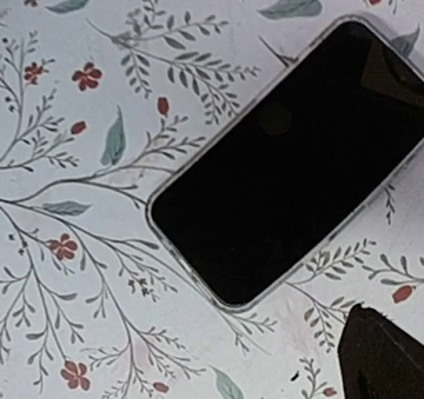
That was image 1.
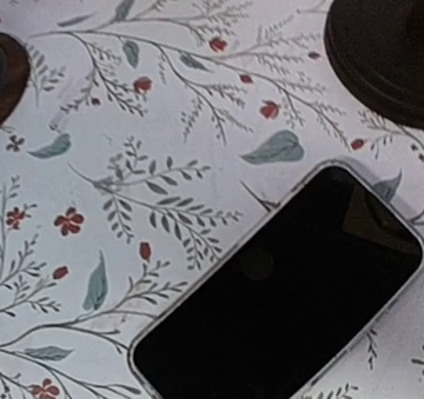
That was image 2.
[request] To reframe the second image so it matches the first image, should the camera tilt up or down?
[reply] Down
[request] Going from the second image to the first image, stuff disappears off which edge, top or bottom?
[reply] Top
